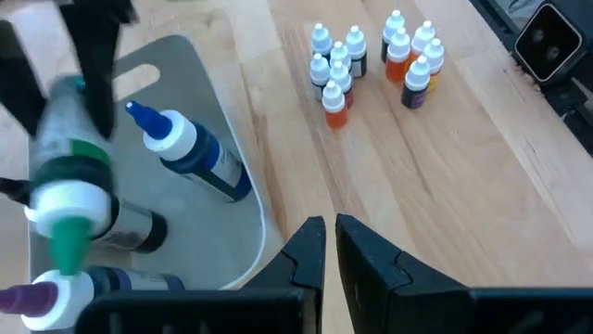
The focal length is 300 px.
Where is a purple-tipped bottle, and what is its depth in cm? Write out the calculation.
Location: (28, 300)
Opposite edges: (28, 285), (28, 315)
Span in the image = 315 - 285 = 30 px
Real span: about 1.4 cm
Distance from the camera = focal length * real span / span in the image = 300 * 1.4 / 30 = 14.0 cm
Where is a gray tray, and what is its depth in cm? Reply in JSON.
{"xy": [217, 250], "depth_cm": 23.7}
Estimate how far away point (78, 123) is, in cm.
14.9
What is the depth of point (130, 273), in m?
0.189
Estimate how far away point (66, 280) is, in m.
0.148
